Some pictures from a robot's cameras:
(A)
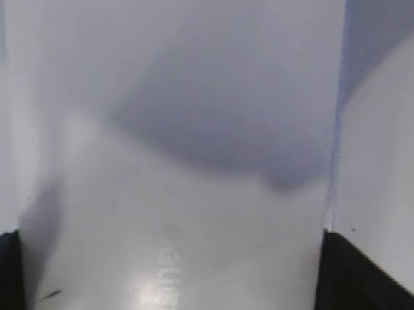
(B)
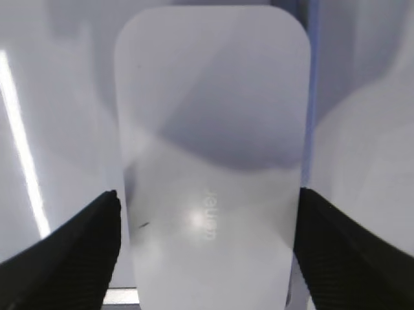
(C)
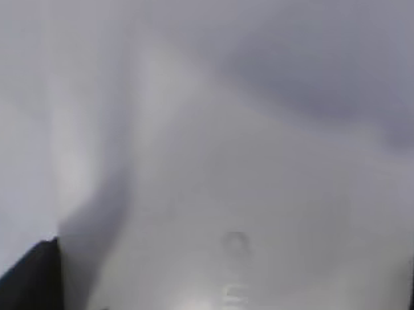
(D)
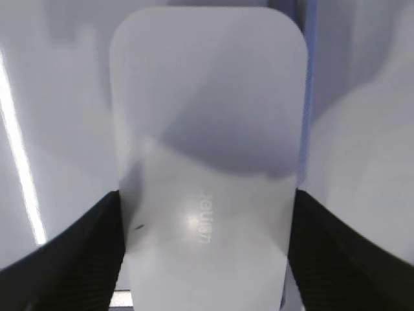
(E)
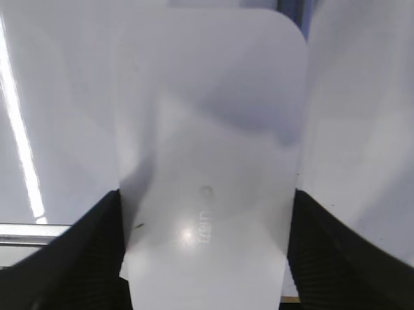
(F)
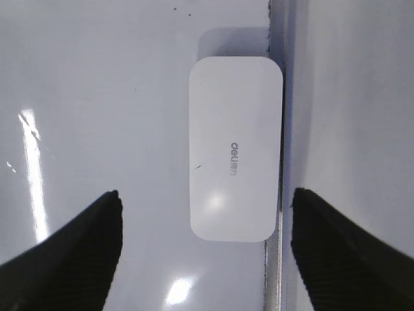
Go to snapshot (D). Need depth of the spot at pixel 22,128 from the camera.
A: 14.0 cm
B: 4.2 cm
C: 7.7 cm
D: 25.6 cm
A: 14.0 cm
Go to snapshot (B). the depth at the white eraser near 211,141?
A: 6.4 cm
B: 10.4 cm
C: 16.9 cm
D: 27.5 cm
B: 10.4 cm
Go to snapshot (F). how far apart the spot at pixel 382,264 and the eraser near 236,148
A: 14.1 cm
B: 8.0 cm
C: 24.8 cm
A: 14.1 cm
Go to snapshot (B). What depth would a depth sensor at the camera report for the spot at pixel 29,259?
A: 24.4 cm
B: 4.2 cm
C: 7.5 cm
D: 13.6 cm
C: 7.5 cm
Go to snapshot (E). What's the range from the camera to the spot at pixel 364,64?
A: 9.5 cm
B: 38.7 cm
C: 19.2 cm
C: 19.2 cm
